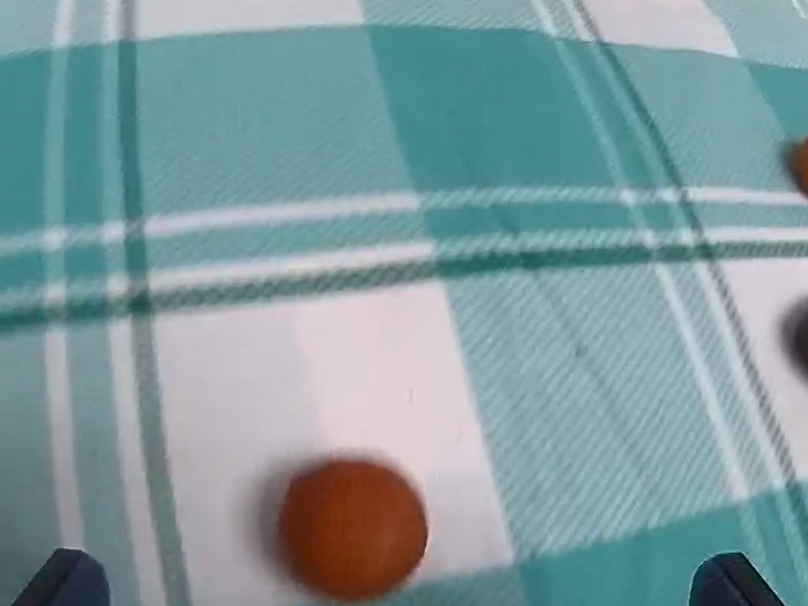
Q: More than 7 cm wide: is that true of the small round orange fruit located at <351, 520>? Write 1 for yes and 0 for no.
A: 0
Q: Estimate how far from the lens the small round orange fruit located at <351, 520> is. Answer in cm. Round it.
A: 14 cm
